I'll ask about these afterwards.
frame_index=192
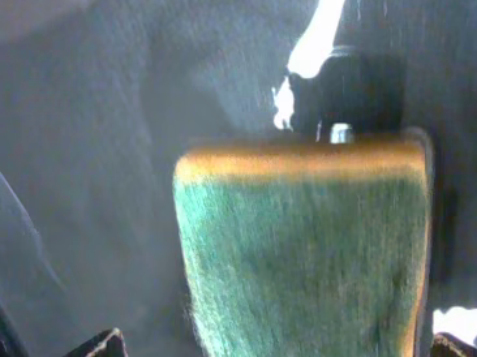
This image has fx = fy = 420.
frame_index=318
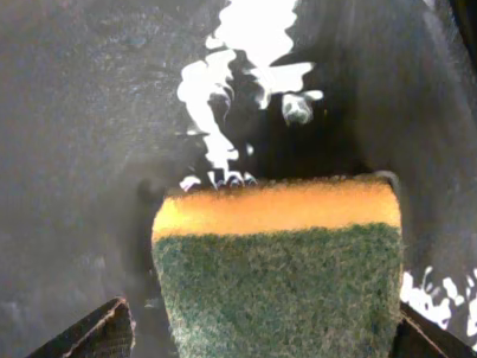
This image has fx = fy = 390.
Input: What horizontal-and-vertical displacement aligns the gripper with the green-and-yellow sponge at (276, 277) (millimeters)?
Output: 5 mm to the right; 18 mm up
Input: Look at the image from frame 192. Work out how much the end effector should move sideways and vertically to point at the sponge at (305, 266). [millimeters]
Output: 7 mm to the right; 19 mm up
